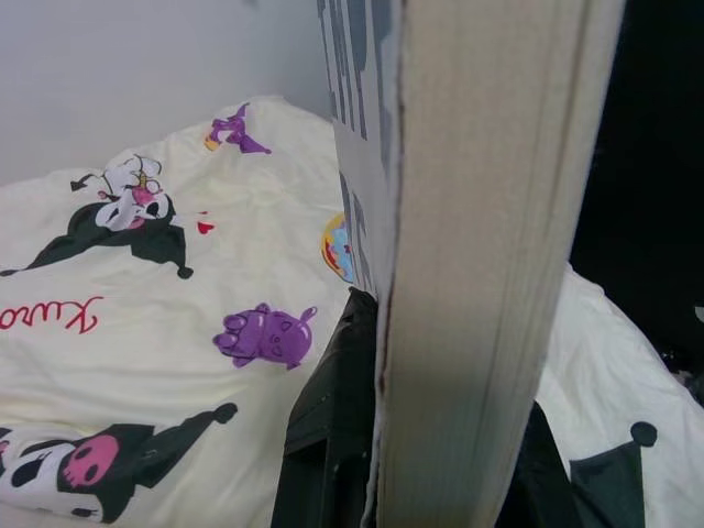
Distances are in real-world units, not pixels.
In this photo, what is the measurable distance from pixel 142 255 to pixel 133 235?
0.039 meters

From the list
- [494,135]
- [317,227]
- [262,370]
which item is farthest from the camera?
[317,227]

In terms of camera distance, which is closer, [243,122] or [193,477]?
[193,477]

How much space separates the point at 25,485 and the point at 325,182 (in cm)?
49.5

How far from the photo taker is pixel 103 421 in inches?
14.70

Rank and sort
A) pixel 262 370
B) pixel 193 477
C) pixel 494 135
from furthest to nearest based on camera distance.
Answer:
pixel 262 370, pixel 193 477, pixel 494 135

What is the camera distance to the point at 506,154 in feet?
0.183

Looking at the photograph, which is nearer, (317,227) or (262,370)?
(262,370)

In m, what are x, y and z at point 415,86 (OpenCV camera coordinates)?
(0.007, -0.021, 0.054)

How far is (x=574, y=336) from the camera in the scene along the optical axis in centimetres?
40.8

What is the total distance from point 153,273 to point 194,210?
123mm

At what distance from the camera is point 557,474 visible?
0.229 ft

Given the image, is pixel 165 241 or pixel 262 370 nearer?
pixel 262 370

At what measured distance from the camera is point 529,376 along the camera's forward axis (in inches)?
2.51

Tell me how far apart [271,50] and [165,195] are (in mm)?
386

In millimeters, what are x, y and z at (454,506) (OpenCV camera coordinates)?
(15, 36, 67)

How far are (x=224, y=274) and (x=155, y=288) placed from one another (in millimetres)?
78

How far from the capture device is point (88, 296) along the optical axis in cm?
49.0

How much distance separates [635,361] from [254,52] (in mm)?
769

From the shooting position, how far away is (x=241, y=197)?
651 mm

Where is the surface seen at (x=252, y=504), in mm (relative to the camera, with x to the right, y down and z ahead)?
(-77, 178, 335)

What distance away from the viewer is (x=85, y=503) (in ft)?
1.102

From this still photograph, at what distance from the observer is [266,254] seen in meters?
0.573
